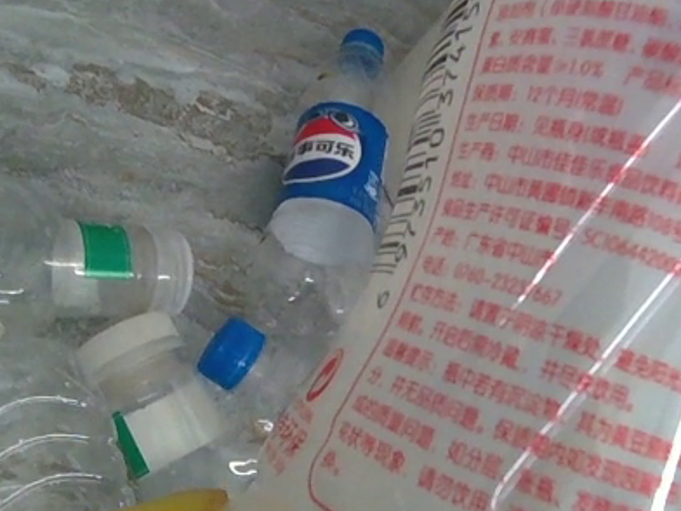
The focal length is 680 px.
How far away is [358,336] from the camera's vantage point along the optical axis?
64 millimetres

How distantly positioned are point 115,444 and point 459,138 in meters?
0.27

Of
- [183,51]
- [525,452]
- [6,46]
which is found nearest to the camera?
[525,452]

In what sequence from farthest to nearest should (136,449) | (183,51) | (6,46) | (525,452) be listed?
(183,51) > (6,46) > (136,449) > (525,452)

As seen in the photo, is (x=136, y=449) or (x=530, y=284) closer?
(x=530, y=284)

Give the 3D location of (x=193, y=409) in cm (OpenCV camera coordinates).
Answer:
(-6.0, 6.4, 28.6)

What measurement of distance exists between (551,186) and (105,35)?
384mm

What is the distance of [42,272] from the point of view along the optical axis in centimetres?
29.1

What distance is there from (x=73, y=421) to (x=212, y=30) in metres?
0.26

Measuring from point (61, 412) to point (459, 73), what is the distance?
0.27m

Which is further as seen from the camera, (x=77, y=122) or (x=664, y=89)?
(x=77, y=122)

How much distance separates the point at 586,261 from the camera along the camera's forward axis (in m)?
0.06

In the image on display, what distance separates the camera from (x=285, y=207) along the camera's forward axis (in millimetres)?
376

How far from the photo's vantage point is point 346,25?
1.756 ft

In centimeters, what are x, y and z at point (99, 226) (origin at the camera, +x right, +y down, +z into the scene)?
(-9.8, -1.2, 28.8)

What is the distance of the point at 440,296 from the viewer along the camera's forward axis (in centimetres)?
6.0

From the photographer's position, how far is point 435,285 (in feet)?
0.20

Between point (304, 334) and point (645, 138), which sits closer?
point (645, 138)

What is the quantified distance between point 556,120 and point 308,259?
34.3 cm

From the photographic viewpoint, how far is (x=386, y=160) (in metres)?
0.41

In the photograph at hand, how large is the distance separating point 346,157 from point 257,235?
0.07 meters

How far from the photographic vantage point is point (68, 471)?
283 mm

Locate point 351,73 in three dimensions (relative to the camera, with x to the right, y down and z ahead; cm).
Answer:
(0.8, -12.2, 46.4)
